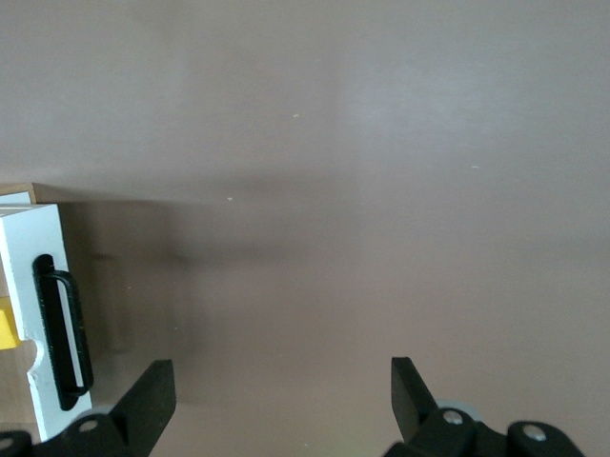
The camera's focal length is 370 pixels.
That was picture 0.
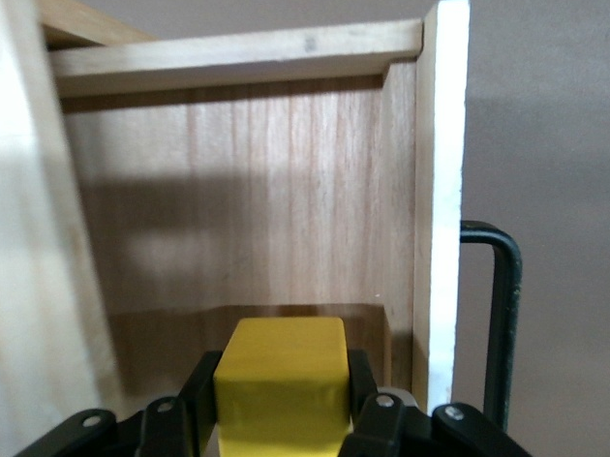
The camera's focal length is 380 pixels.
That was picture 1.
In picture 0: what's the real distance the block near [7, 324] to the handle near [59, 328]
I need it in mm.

The straight-line distance between the block near [7, 324] and the handle near [59, 328] is 57 millimeters.

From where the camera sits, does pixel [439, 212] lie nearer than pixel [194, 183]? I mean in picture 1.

Yes

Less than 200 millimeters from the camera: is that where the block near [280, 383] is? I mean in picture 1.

Yes

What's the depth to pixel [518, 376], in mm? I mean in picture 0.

Pixel [518, 376] appears at a camera distance of 560 millimeters.

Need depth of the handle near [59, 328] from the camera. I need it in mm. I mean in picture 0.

The handle near [59, 328] sits 437 millimeters from the camera.

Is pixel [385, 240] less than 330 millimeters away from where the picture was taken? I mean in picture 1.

Yes

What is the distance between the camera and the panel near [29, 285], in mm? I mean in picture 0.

The depth of the panel near [29, 285] is 414 millimeters.

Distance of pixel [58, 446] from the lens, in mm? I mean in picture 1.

Pixel [58, 446] appears at a camera distance of 95 millimeters.

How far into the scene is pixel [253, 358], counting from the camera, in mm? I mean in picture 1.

Pixel [253, 358] lies at roughly 127 millimeters from the camera.

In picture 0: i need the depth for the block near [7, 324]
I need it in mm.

The range from the camera to the block near [7, 324] is 428 millimeters.

